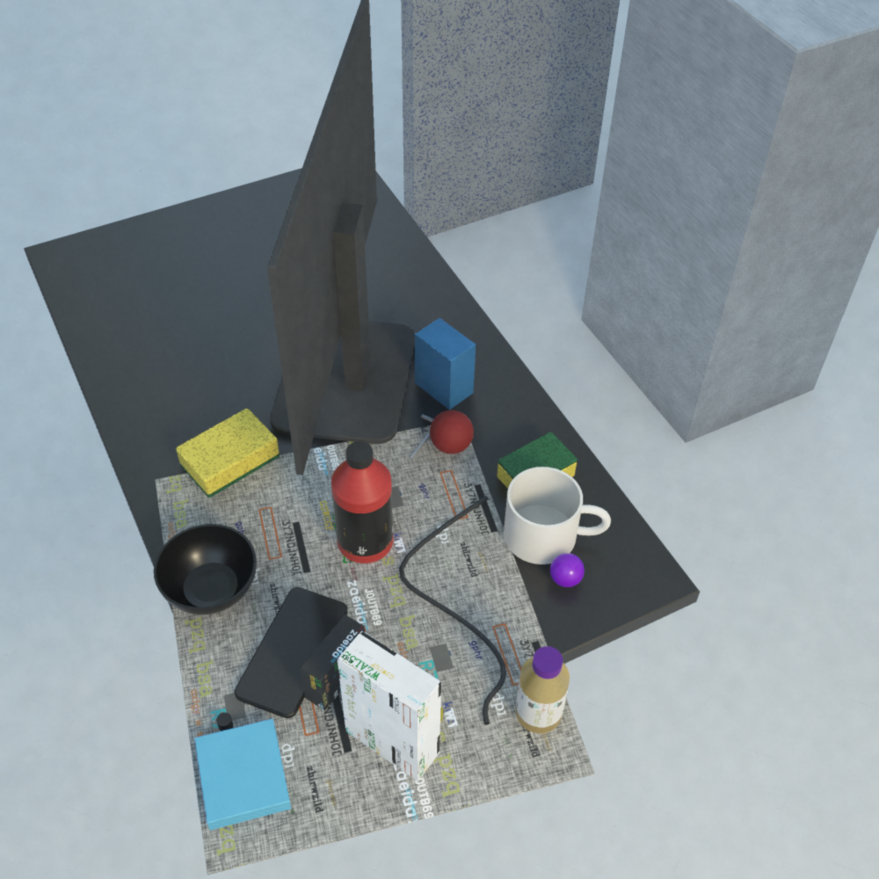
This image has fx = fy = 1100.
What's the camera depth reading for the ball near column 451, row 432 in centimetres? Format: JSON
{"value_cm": 139.3}
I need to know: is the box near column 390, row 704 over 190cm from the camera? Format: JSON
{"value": false}
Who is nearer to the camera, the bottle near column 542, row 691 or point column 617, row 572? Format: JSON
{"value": "bottle near column 542, row 691"}
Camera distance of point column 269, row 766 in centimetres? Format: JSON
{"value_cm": 113.8}
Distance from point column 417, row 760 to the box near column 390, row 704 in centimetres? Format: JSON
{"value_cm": 9.3}
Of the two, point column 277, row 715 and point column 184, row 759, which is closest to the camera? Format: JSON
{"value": "point column 277, row 715"}
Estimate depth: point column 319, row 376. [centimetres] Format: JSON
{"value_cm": 130.6}
